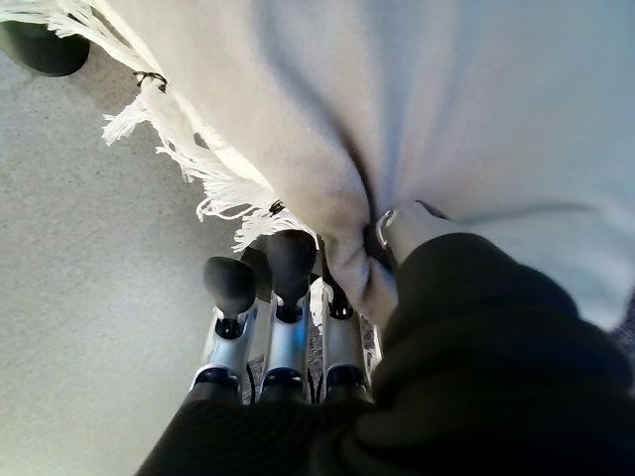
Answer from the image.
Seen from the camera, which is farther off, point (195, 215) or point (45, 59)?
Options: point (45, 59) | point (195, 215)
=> point (195, 215)
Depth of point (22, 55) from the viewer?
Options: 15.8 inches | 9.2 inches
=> 9.2 inches
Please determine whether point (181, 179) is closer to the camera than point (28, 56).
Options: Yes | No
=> No
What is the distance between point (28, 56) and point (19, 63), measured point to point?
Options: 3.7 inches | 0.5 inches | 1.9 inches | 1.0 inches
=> 0.5 inches
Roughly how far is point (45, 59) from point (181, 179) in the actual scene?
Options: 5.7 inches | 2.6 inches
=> 5.7 inches
